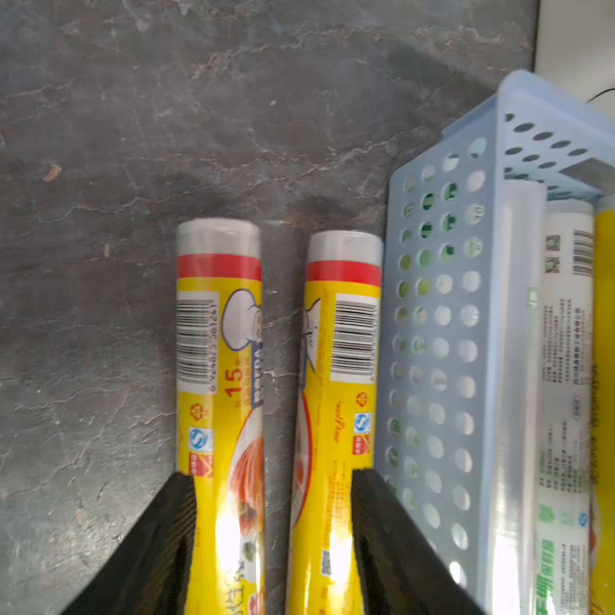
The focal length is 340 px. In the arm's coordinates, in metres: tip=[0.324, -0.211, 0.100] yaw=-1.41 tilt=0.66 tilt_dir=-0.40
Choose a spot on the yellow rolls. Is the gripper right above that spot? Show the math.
Yellow rolls: at (229, 406)
Spot straight below the gripper: (219, 438)
Gap right in the picture: about 0.004 m
Gap up in the picture: about 0.013 m
Picture right, in the arm's axes = (cos(yaw), sin(yaw)) = (cos(-1.41), sin(-1.41)) = (0.160, -0.987)
Picture up, in the arm's axes = (-sin(yaw), cos(yaw)) = (0.987, 0.160)
Move = gap right * picture right + gap up * picture up = 0.004 * (0.160, -0.987) + 0.013 * (0.987, 0.160) = (0.013, -0.002) m
Target = tip + move = (0.324, -0.211) + (0.013, -0.002) = (0.337, -0.213) m
Distance to move = sqrt(0.013^2 + (-0.002)^2) = 0.013 m
Lined up (within 0.02 m)? 0.013 < 0.02, so yes
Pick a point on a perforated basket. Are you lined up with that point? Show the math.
Perforated basket: at (439, 341)
Spot straight below the gripper: (219, 438)
Gap right in the picture: about 0.102 m
Gap up in the picture: about 0.037 m
Picture right, in the arm's axes = (cos(yaw), sin(yaw)) = (cos(-1.41), sin(-1.41)) = (0.160, -0.987)
Picture up, in the arm's axes = (-sin(yaw), cos(yaw)) = (0.987, 0.160)
Move = gap right * picture right + gap up * picture up = 0.102 * (0.160, -0.987) + 0.037 * (0.987, 0.160) = (0.053, -0.095) m
Target = tip + move = (0.324, -0.211) + (0.053, -0.095) = (0.377, -0.306) m
Distance to move = sqrt(0.053^2 + (-0.095)^2) = 0.109 m
Lined up (within 0.02 m)? 0.109 >= 0.02, so no
